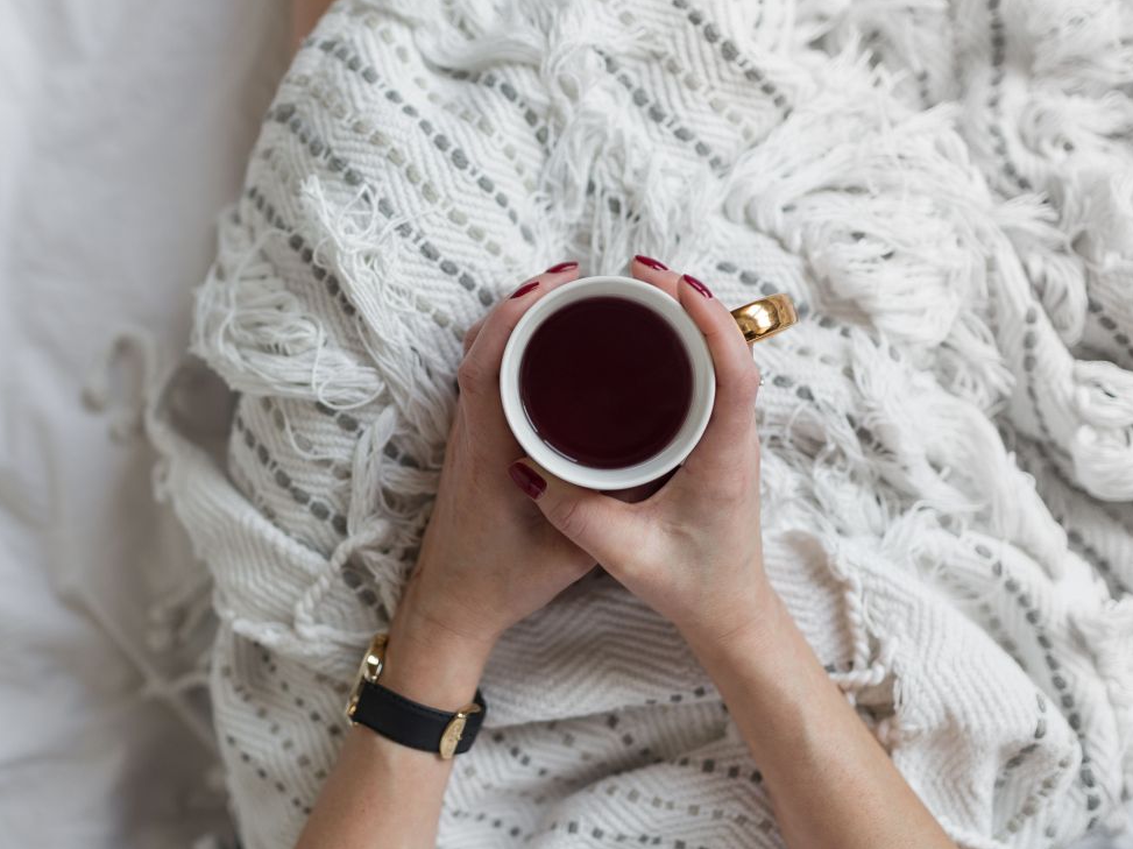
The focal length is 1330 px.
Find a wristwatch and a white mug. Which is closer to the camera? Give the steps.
Wristwatch: at (410, 712), depth ≈ 56.8 cm
White mug: at (698, 356), depth ≈ 49.2 cm
Compare the depths: 49.2 < 56.8
Closer: white mug
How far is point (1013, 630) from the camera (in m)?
0.612
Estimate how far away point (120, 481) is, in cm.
71.7
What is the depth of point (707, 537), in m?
0.528
